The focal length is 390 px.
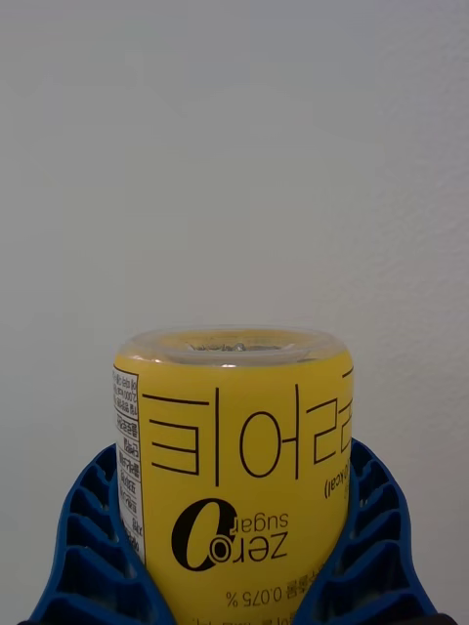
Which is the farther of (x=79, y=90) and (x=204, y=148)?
(x=79, y=90)

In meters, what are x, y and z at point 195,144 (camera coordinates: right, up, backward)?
(-0.018, 0.087, -0.195)

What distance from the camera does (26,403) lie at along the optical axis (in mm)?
279

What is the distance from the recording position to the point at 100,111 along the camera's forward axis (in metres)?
0.214

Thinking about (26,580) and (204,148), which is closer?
(204,148)

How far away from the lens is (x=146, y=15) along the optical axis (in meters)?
0.196

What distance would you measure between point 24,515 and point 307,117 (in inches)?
13.64

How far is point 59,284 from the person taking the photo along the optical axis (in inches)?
9.69

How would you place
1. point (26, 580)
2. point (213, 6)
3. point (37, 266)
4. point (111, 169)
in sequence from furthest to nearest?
point (26, 580) > point (37, 266) > point (111, 169) > point (213, 6)

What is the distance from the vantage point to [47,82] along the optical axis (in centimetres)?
22.6

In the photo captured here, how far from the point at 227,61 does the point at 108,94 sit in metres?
0.071

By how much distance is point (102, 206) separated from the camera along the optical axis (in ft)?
0.730

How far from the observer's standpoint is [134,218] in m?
0.215

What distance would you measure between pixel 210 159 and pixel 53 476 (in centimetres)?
25.0

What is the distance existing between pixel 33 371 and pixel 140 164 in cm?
16.4

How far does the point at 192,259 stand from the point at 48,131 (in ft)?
0.410

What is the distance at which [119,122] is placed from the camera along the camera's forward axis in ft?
0.689

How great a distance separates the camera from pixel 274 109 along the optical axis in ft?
0.588

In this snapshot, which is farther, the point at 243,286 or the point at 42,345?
the point at 42,345

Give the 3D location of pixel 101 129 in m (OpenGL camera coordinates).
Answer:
(-0.073, 0.105, -0.216)

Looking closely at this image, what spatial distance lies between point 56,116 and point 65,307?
11.5 centimetres

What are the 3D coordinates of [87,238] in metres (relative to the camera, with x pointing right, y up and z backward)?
(-0.086, 0.046, -0.231)

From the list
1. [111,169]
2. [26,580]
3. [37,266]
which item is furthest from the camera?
[26,580]
